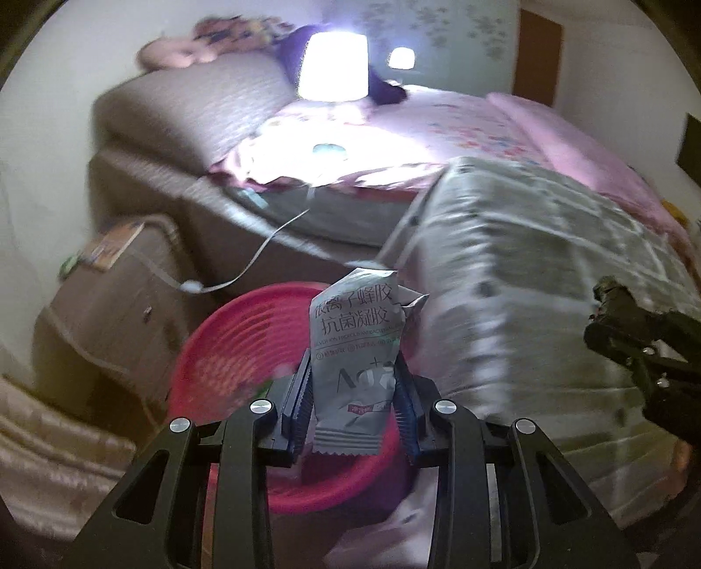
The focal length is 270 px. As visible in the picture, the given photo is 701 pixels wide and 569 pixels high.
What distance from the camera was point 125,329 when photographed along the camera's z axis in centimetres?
51.4

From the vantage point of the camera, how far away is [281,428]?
7.1 centimetres

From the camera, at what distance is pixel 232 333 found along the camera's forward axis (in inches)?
10.21

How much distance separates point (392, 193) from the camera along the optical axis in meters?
0.602

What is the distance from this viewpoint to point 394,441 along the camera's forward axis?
17.0cm

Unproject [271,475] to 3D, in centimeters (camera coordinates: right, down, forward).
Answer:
(-7.9, 18.4, 21.8)

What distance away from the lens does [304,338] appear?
0.986 feet

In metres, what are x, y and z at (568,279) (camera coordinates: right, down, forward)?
(0.197, -0.011, 0.187)

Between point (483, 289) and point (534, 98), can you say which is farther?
point (534, 98)

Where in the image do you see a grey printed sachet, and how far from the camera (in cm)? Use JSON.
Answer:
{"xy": [357, 350], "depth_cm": 10.1}

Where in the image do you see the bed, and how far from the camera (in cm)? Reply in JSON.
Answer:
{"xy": [548, 272], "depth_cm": 19.1}

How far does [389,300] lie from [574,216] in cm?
33.3

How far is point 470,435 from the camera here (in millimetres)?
61

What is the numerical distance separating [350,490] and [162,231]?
76.0cm

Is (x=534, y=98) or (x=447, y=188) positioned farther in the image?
(x=534, y=98)

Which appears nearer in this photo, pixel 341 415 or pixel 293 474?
pixel 341 415

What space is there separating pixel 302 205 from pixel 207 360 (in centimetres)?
50.5

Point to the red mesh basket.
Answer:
(228,350)

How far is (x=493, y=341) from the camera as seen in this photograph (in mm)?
156

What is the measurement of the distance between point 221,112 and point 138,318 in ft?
2.228
